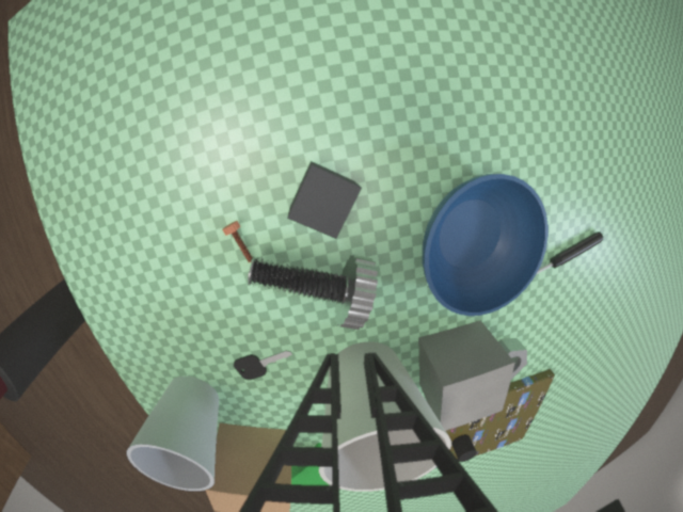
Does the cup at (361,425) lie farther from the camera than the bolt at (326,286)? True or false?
False
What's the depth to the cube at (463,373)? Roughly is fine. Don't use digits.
Twenty centimetres
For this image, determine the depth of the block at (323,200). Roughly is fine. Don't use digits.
Seventeen centimetres
